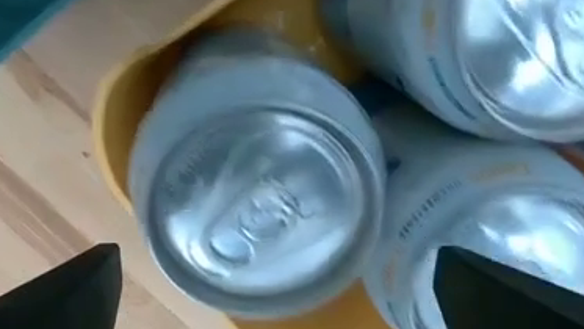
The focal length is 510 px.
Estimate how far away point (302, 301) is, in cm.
12.7
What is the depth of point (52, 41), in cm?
22.1
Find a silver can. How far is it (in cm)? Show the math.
Location: (260, 187)
Edges: (190, 295), (326, 72)
Apparent size = sqrt((326 - 190)**2 + (295 - 72)**2) = 261 px
Real size ~ 6.3 cm
Distance = focal length * real size / apparent size = 510 * 6.3 / 261 = 12.3 cm
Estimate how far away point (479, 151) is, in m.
0.125
